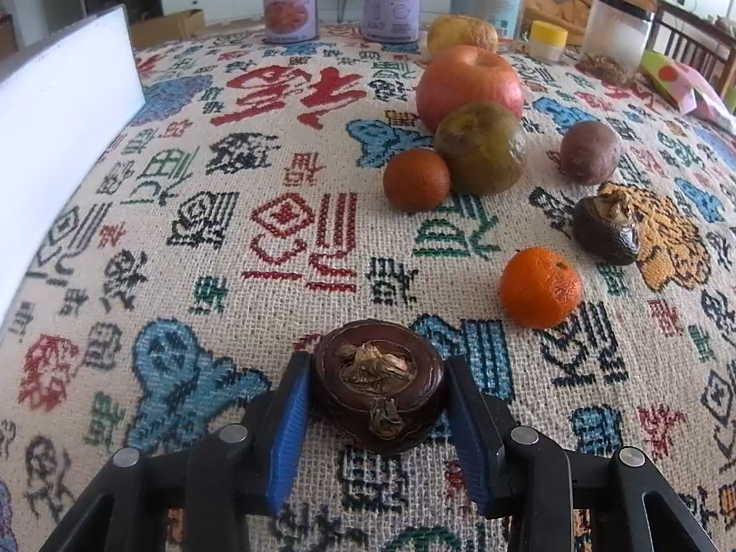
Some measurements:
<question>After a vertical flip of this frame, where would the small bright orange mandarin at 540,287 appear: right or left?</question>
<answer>right</answer>
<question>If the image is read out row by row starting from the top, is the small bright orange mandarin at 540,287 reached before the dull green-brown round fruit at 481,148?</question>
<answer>no</answer>
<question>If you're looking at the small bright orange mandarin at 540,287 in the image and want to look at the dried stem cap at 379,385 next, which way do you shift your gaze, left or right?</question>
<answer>left</answer>
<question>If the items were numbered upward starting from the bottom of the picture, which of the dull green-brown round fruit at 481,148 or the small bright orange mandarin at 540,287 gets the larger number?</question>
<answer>the dull green-brown round fruit</answer>
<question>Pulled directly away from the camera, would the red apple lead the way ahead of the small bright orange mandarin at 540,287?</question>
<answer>yes</answer>
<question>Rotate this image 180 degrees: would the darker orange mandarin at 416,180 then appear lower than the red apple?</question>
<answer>no</answer>
